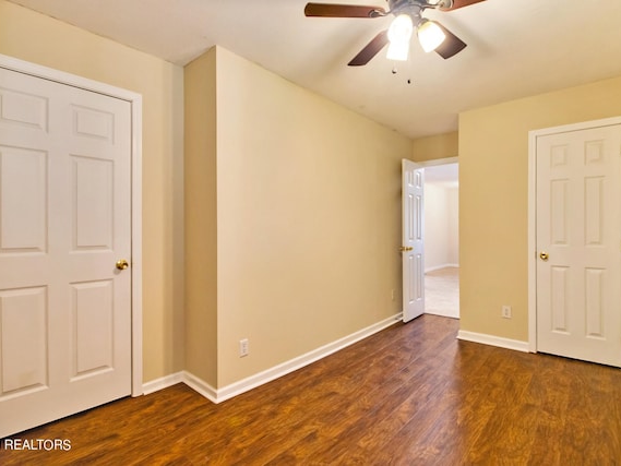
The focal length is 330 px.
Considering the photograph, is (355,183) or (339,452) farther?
(355,183)

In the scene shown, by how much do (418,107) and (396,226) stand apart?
1.46 metres

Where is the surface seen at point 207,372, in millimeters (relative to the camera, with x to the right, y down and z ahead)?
(-719, 984, 2342)

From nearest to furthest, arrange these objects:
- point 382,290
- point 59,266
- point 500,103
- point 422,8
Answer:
point 422,8, point 59,266, point 500,103, point 382,290

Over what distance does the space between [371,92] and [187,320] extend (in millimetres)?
2494

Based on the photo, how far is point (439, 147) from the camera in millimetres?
4231

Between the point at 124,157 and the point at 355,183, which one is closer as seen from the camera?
the point at 124,157

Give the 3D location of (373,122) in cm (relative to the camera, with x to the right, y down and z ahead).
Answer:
(73, -127, 375)

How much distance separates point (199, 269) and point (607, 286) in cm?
334

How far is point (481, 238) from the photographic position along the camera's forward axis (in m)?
3.35

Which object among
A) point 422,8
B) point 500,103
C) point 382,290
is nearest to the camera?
point 422,8

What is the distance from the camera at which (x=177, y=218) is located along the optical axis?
8.27ft

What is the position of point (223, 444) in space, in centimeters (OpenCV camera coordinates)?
(-47, 116, 182)

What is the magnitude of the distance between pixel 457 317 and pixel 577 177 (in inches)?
86.8

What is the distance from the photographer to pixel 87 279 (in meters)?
2.14

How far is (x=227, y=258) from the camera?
2.32 metres

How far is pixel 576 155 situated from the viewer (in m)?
2.80

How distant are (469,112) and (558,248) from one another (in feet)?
5.18

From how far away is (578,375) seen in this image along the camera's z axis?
2536 millimetres

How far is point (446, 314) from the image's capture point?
4.40 meters

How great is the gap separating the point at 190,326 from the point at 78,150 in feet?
4.59

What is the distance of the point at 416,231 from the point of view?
428 cm

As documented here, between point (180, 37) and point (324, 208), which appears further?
point (324, 208)
